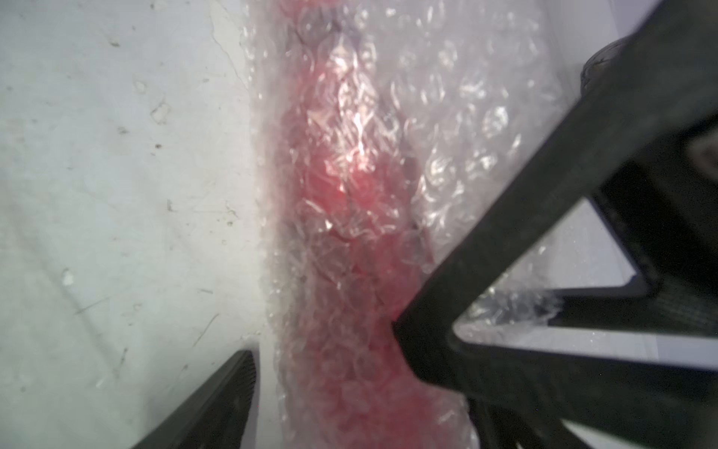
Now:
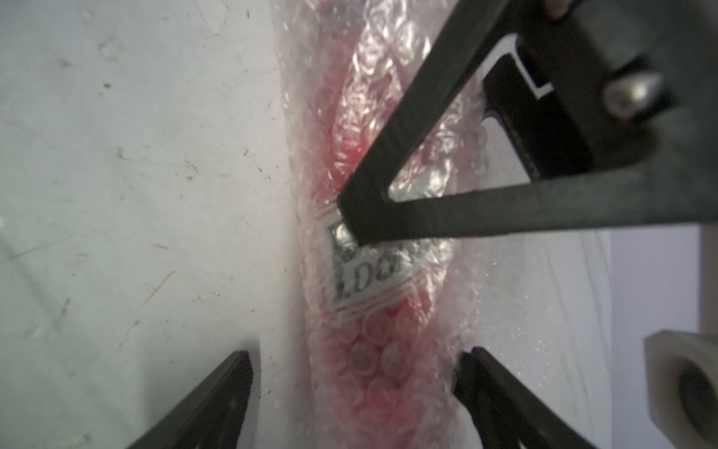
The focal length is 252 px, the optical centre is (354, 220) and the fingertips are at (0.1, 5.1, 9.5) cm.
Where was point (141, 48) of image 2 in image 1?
[186, 109]
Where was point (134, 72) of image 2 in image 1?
[180, 132]
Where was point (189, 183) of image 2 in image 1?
[229, 228]
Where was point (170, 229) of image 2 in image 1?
[214, 273]
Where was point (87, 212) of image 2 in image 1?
[142, 264]
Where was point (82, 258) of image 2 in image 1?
[138, 307]
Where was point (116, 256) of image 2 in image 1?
[167, 304]
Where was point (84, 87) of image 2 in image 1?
[139, 149]
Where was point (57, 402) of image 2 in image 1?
out of view
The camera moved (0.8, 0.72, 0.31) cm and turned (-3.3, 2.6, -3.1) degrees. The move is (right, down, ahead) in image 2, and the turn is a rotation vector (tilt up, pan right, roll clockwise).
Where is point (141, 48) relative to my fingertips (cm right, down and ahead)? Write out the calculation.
In image 1: (186, 109)
Lens distortion: small
Without the rotation = (186, 109) rotated by (3.3, -2.6, 3.1) degrees = (171, 77)
Shift in x = 171 − 141 = 30 px
Pixels from centre = 171 − 354 = -183 px
Depth = (focal length × move right − pixels from centre × move ahead) ÷ shift = (252 × 0.8 − (-183) × 0.31) ÷ 30 = (201.6 − (-56.73)) ÷ 30 = 258.33 ÷ 30 = 8.6 cm
Right of the camera ≈ -7.3 cm
Down from the camera ≈ -5.5 cm
From the fingertips = (right, down, depth) − fingertips = (-7.3, -5.5, 8.6) − (0.1, 5.1, 9.5) = (-7.4, -10.6, -0.9) cm
Between the fingers? no
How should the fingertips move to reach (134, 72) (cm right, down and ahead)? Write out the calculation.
In image 1: (180, 132)
Lens distortion: small
Without the rotation = (180, 132) rotated by (3.3, -2.6, 3.1) degrees = (164, 102)
Shift in x = 164 − 134 = 30 px
Pixels from centre = 164 − 354 = -190 px
Depth = (focal length × move right − pixels from centre × move ahead) ÷ shift = (252 × 0.8 − (-190) × 0.31) ÷ 30 = (201.6 − (-58.9)) ÷ 30 = 260.5 ÷ 30 = 8.7 cm
Right of the camera ≈ -7.7 cm
Down from the camera ≈ -4.8 cm
From the fingertips = (right, down, depth) − fingertips = (-7.7, -4.8, 8.7) − (0.1, 5.1, 9.5) = (-7.8, -9.9, -0.8) cm
Between the fingers? no
